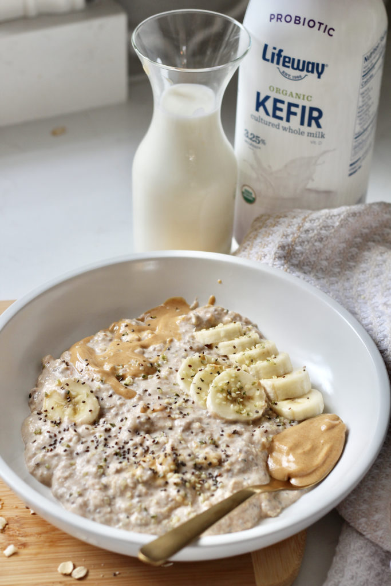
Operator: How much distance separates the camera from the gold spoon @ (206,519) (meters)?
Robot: 0.516
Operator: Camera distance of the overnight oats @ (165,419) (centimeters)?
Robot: 57.8
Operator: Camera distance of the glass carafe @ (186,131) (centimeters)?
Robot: 66.3
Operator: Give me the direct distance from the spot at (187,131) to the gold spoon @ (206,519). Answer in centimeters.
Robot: 25.0
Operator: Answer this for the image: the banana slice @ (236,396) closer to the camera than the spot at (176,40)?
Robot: yes
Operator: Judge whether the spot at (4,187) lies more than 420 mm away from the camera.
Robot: yes
